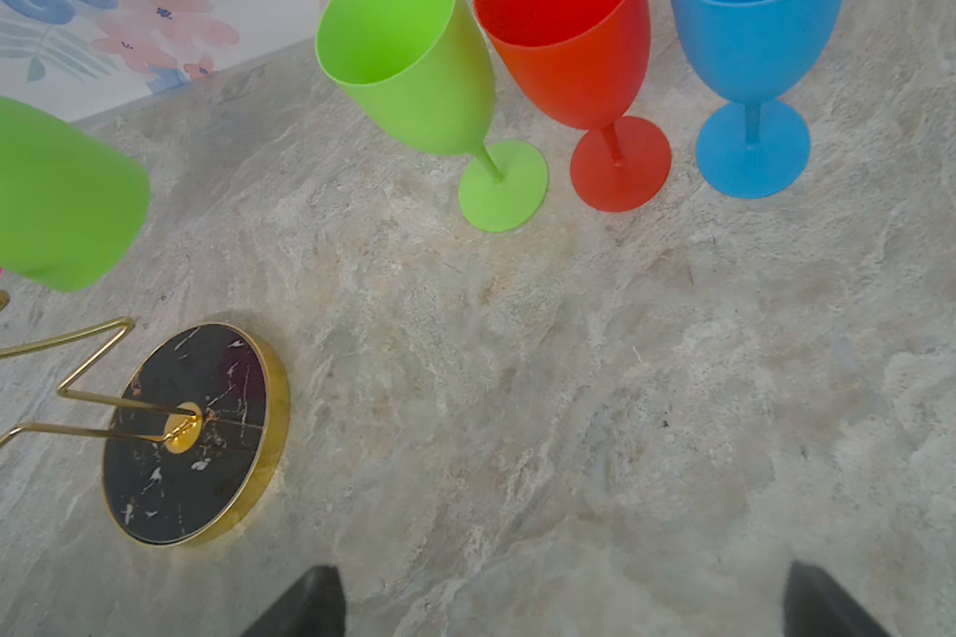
Q1. If the gripper moves 5 inches in the direction it points, is it still short of the lime-green plastic goblet at (419, 69), or not?
A. No B. Yes
A1. B

Q2. In order to align with the lime-green plastic goblet at (419, 69), should the arm translate left or right?
A. right B. left
A2. B

